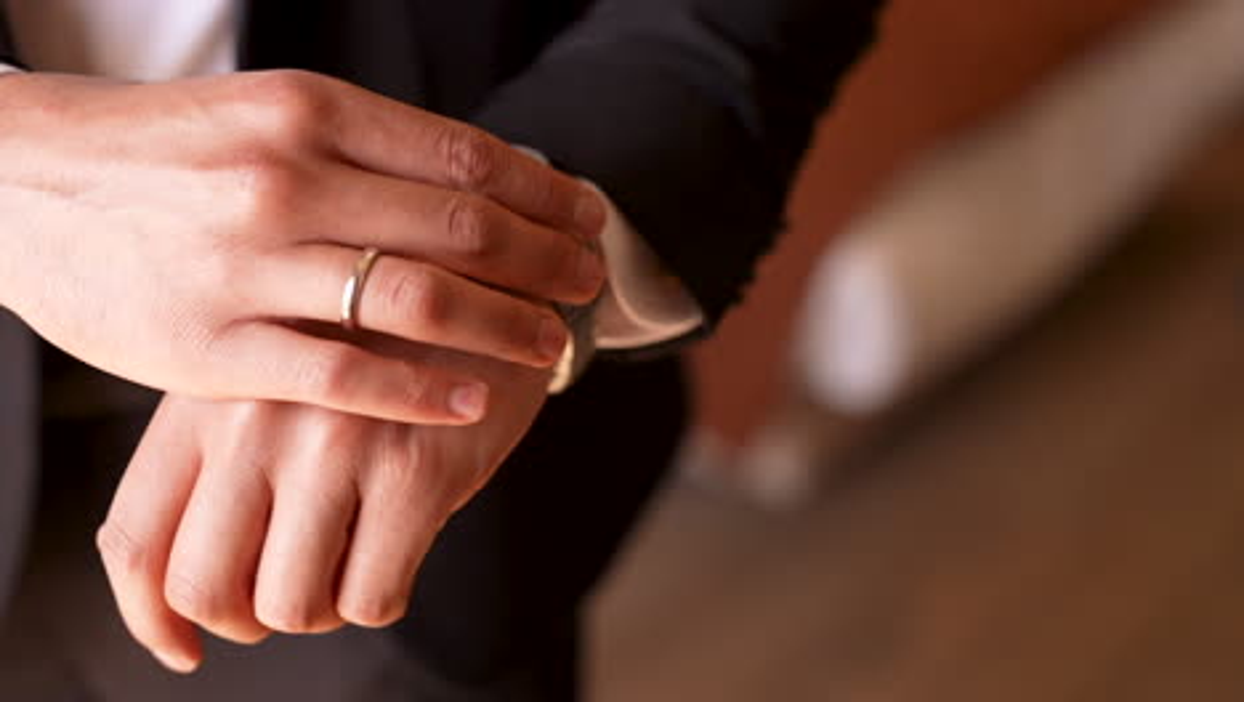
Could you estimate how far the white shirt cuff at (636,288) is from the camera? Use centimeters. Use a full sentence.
In camera coordinates, the white shirt cuff at (636,288) has a depth of 56.1 cm.
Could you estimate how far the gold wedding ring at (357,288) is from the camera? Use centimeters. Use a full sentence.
In camera coordinates, the gold wedding ring at (357,288) has a depth of 46.5 cm.
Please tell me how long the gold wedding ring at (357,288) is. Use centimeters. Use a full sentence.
In the real world, the longest dimension of the gold wedding ring at (357,288) is about 1.9 cm.
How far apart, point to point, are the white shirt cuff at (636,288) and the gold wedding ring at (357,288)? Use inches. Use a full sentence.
The distance of the white shirt cuff at (636,288) from the gold wedding ring at (357,288) is about 4.6 in.
